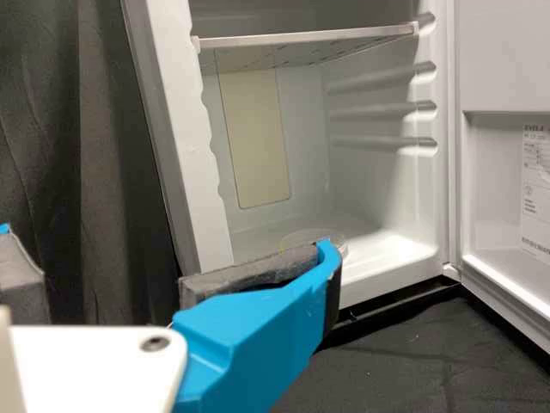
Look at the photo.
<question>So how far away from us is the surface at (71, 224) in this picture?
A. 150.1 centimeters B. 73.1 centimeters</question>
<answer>B</answer>
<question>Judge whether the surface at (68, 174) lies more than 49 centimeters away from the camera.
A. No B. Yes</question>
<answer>B</answer>
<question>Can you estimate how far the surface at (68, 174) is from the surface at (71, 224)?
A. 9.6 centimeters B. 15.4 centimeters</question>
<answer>A</answer>
